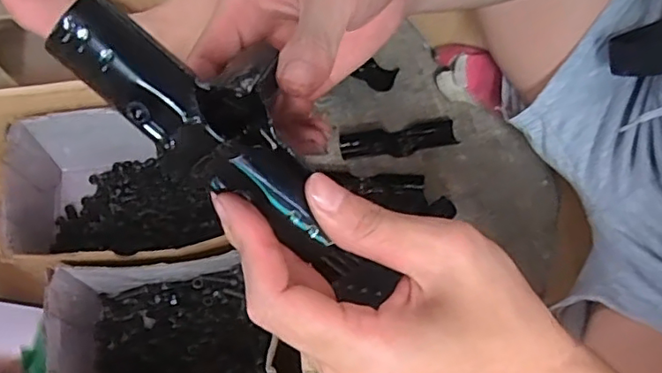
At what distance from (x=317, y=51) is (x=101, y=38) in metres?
0.094

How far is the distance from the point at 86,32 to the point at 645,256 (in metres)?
0.433

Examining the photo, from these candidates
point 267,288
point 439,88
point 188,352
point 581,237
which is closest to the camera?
point 267,288

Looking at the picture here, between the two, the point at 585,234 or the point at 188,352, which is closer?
the point at 188,352

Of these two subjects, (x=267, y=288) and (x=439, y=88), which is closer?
(x=267, y=288)

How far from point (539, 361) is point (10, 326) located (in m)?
0.449

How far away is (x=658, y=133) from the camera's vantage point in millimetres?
447

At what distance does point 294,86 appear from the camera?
0.789 ft

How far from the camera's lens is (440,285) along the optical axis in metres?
0.214

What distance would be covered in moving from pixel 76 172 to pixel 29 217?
0.073 m

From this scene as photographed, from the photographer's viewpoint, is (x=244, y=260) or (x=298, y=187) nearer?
(x=244, y=260)

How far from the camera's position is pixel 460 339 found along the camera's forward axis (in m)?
0.204

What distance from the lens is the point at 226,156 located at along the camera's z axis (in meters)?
0.214

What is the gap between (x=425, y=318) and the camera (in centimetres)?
20.4

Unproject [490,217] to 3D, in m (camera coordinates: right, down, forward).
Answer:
(0.169, 0.034, 0.612)

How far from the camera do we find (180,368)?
488 millimetres

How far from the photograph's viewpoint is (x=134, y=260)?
0.461 m

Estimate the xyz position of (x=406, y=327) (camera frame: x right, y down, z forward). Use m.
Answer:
(0.026, 0.050, 0.199)

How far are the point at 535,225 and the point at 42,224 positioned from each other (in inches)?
19.80

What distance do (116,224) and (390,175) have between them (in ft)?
0.949

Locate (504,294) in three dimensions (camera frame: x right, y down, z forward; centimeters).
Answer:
(6.4, 4.0, 21.2)

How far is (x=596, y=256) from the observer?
51.7 cm

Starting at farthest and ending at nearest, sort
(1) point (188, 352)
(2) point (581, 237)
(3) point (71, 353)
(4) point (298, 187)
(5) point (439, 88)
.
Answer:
1. (5) point (439, 88)
2. (2) point (581, 237)
3. (1) point (188, 352)
4. (3) point (71, 353)
5. (4) point (298, 187)
